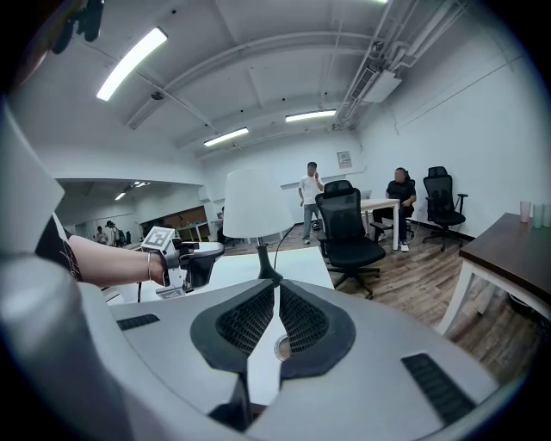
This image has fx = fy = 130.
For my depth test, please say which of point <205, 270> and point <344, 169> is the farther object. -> point <344, 169>
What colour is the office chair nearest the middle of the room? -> The office chair is black.
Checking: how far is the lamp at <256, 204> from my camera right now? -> 32 centimeters
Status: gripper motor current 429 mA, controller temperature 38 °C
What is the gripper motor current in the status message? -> 429 mA
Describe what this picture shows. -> A wide-angle view from a gripper shows a lamp on a table in a room with office chairs, a wood-look floor and two people in the background.
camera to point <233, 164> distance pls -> 437 centimeters
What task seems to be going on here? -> Reaching toward a table lamp
